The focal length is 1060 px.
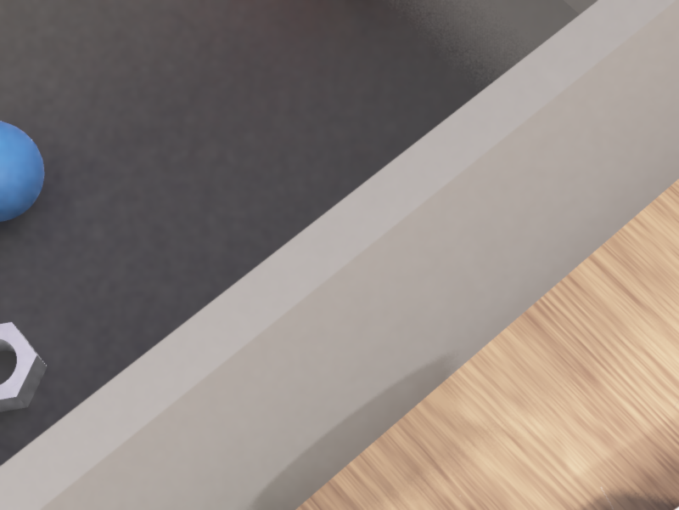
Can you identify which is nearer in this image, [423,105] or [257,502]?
[257,502]

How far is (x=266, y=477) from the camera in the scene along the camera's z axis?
0.339 metres

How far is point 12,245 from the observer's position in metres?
0.468

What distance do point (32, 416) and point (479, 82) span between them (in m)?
0.251

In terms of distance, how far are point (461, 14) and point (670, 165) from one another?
135 mm

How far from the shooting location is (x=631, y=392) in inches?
17.49

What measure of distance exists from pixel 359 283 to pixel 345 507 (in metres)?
0.202

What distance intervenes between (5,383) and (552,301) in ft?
0.761

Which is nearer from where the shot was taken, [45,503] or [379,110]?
[45,503]

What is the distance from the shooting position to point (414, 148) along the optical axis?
0.240 meters

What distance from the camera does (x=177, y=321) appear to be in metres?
0.454

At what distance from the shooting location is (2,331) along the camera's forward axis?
43.4 centimetres

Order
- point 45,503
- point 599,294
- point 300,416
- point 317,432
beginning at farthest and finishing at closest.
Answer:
1. point 599,294
2. point 317,432
3. point 300,416
4. point 45,503

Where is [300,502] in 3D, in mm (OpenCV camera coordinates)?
(-16, 99, 421)

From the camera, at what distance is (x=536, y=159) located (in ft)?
0.908

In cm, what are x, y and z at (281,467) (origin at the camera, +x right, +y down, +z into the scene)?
(-1.9, 6.9, 34.4)

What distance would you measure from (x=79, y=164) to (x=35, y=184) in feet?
0.116

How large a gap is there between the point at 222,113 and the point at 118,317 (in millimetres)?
109

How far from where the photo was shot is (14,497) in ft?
0.690

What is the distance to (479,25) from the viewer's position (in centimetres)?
51.2

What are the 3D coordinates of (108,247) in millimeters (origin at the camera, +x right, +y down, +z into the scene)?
(-102, -3, 467)

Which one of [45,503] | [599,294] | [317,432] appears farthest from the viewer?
[599,294]
